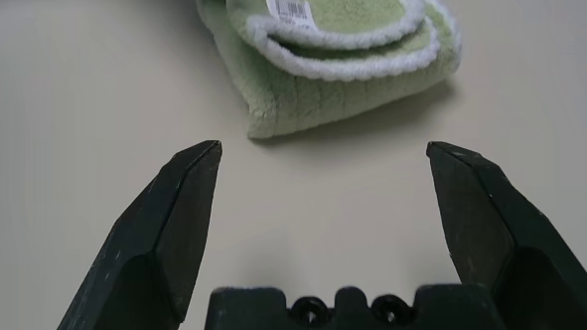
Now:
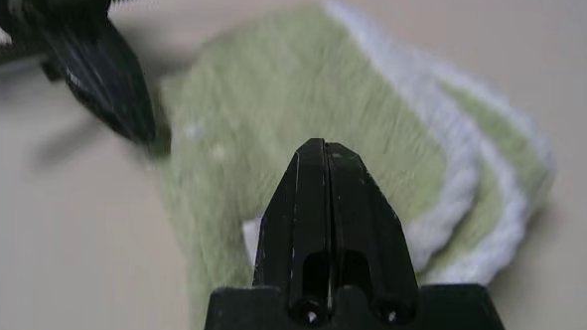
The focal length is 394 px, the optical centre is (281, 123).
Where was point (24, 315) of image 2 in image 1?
[118, 71]
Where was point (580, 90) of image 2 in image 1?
[525, 41]
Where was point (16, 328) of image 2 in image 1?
[113, 77]
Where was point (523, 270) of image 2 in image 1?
[443, 121]
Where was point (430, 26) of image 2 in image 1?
out of view
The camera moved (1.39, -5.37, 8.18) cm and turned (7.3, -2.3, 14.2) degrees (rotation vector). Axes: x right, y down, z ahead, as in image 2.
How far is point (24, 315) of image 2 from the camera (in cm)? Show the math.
Match in image 1: (118, 71)
Lens distortion: small
With the camera's turn undone = (118, 71) rotated by (-7.3, 2.3, -14.2) degrees = (135, 160)
Disparity in y = 160 - 315 = -155 px
Pixels from centre = 160 - 123 = 37 px
Depth = (focal length · move down - pixels from centre · move ahead) / disparity = (394 · (-5.37) - 37 · 8.18) / (-155) = (-2115.78 - 302.66) / (-155) = -2418.44 / (-155) = 15.6 cm
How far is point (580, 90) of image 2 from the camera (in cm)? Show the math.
Match in image 1: (525, 41)
Lens distortion: small
With the camera's turn undone = (525, 41) rotated by (-7.3, 2.3, -14.2) degrees = (518, 32)
Disparity in x = 518 - 580 = -62 px
Pixels from centre = 518 - 281 = 237 px
Depth = (focal length · move right - pixels from centre · move ahead) / disparity = (394 · 1.39 - 237 · 8.18) / (-62) = (547.66 - 1938.66) / (-62) = -1391 / (-62) = 22.4 cm
